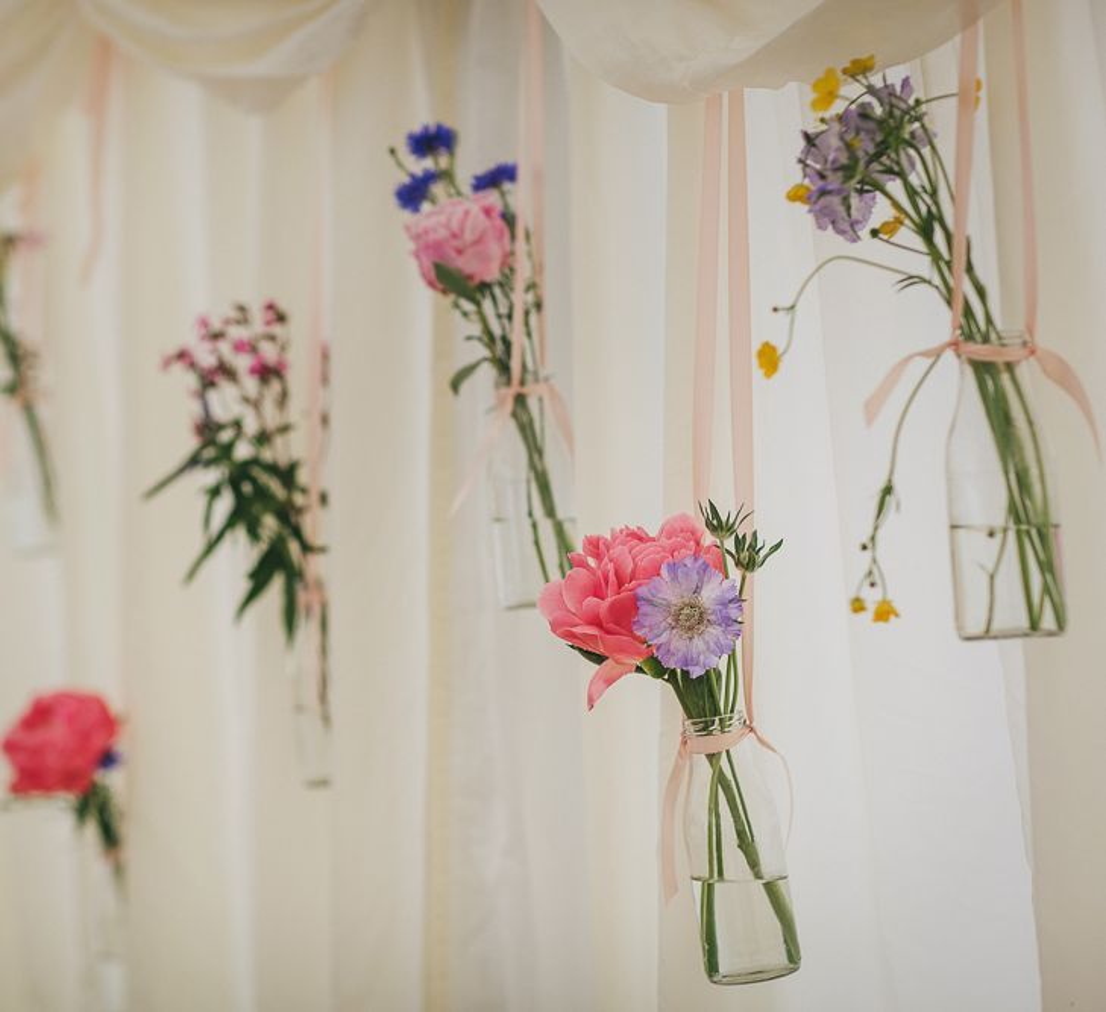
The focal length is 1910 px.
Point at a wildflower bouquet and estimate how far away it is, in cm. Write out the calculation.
Location: (991, 357)
Edge pixels: (850, 66), (1027, 630)
Size in the image = sqrt((1027 - 850)^2 + (630 - 66)^2) = 591 px
True size: about 30.9 cm
Depth = focal length * true size / size in the image = 1910 * 30.9 / 591 = 99.9 cm
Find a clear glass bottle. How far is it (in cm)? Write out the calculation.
Location: (1002, 506)
Edge pixels: (1002, 336), (1011, 636)
Size in the image = sqrt((1011 - 1002)^2 + (636 - 336)^2) = 300 px
True size: about 15.6 cm
Depth = focal length * true size / size in the image = 1910 * 15.6 / 300 = 99.3 cm
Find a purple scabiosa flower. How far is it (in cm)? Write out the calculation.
Location: (689, 615)
Edge pixels: (681, 559), (697, 677)
Size in the image = sqrt((697 - 681)^2 + (677 - 559)^2) = 119 px
True size: about 6.0 cm
Depth = focal length * true size / size in the image = 1910 * 6.0 / 119 = 96.3 cm
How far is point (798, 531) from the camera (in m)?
1.115
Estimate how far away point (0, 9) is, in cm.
144.0
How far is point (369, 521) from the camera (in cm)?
136.6
